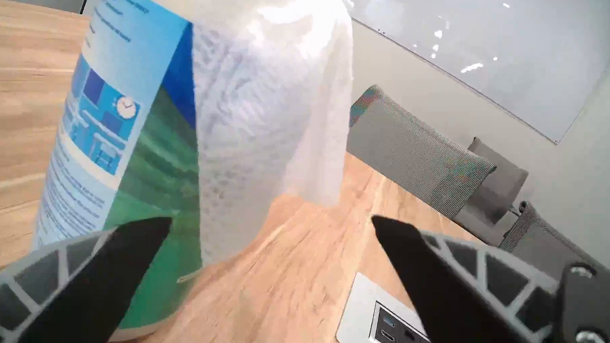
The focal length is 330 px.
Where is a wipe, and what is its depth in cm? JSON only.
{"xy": [238, 46], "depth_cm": 10.3}
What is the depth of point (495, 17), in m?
2.076
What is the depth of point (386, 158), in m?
0.964
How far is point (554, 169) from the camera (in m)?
1.995
